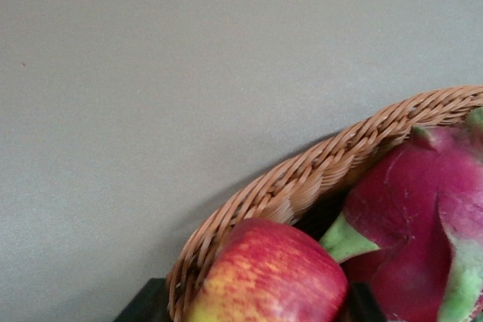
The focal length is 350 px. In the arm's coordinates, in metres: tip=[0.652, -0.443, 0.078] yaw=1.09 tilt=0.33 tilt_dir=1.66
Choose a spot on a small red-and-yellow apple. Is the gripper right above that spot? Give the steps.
Small red-and-yellow apple: pixel (263, 308)
Going straight down, the gripper lands at: (257, 304)
Error right in the picture: about -0.007 m
Error up in the picture: about 0.012 m
Picture right, in the arm's axes = (cos(yaw), sin(yaw)) = (cos(1.09), sin(1.09)) = (0.462, 0.887)
Picture up, in the arm's axes = (-sin(yaw), cos(yaw)) = (-0.887, 0.462)
Move = error right * picture right + error up * picture up = -0.007 * (0.462, 0.887) + 0.012 * (-0.887, 0.462) = (-0.014, -0.001) m
Target = tip + move = (0.652, -0.443) + (-0.014, -0.001) = (0.638, -0.444) m
Length of the move = sqrt((-0.014)^2 + (-0.001)^2) = 0.014 m
Lined up (within 0.02 m)? 0.014 < 0.02, so yes
